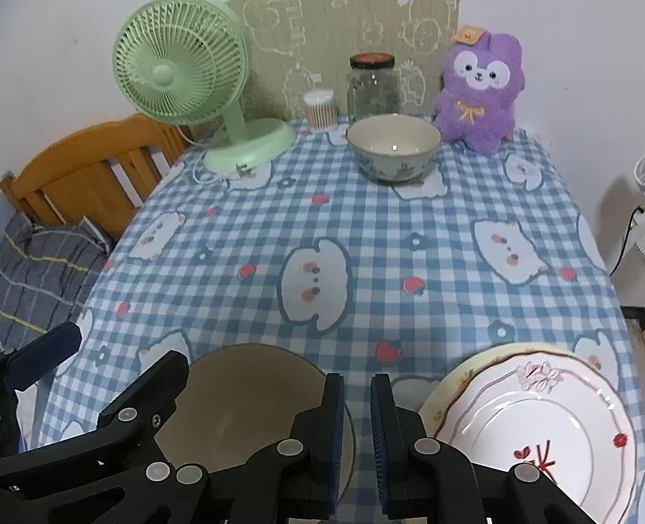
Give me the range from the camera to the surface at x=82, y=373.
A. 53.9 cm
B. 10.0 cm
C. 17.6 cm
D. 30.8 cm
=> D
farther from camera: the surface at x=499, y=219 or the surface at x=270, y=31?
A. the surface at x=270, y=31
B. the surface at x=499, y=219
=> A
Along the viewing direction, how far away is the surface at x=145, y=94?
A. 36.4 cm
B. 22.3 cm
=> A
